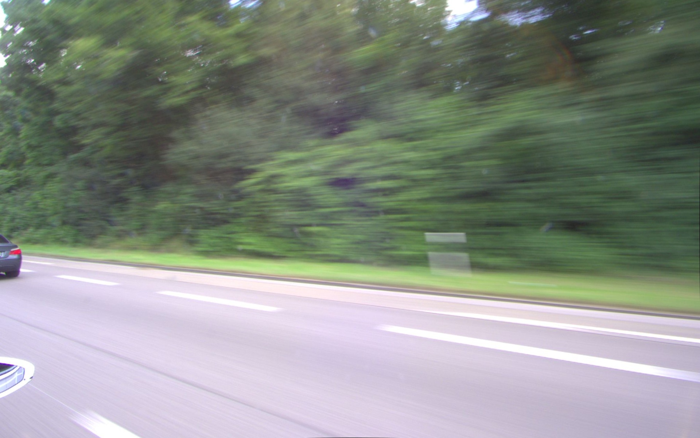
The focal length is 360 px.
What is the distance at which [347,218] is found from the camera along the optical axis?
1296cm

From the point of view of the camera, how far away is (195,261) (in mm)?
13597

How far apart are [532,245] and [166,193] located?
790 inches

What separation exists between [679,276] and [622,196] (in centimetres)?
212

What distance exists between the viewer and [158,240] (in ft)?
62.1

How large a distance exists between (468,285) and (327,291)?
324cm

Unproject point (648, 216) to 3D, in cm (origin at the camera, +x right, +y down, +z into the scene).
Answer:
(685, -21, 824)

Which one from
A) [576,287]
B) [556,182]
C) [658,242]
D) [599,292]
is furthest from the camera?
[556,182]

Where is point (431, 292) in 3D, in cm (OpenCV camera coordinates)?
(184, 147, 817)

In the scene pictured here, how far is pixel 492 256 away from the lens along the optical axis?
1046 cm

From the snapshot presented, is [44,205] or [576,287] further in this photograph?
[44,205]

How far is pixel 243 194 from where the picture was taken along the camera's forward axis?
16.1 meters

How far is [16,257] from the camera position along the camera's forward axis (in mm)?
10215

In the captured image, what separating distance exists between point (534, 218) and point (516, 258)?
114cm

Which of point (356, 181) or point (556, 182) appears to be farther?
point (356, 181)

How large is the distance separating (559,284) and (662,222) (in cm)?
266

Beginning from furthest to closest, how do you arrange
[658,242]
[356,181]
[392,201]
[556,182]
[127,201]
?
1. [127,201]
2. [356,181]
3. [392,201]
4. [556,182]
5. [658,242]

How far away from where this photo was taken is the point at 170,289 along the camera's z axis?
891cm

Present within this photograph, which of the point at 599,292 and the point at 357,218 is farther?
the point at 357,218

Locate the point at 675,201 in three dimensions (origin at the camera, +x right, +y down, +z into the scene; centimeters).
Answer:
(696, -50, 768)

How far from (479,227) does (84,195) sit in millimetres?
24335

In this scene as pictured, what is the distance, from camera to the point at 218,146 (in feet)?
52.1

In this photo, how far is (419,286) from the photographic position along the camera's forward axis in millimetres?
8408
